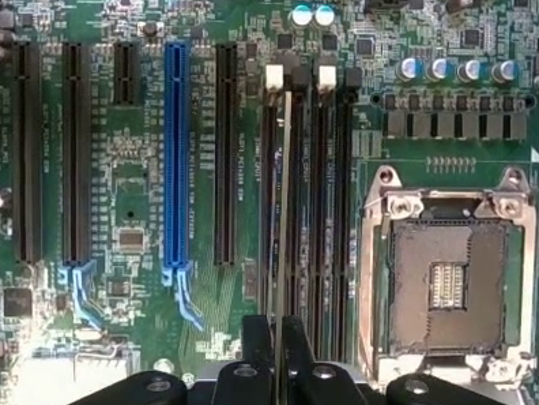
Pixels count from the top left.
Would a 38 mm slot accommodate the empty processor socket widthwise? (Y/N)
N
How far off is the empty processor socket from whoever took this picture? Reply in plain English.
229 mm from the camera.
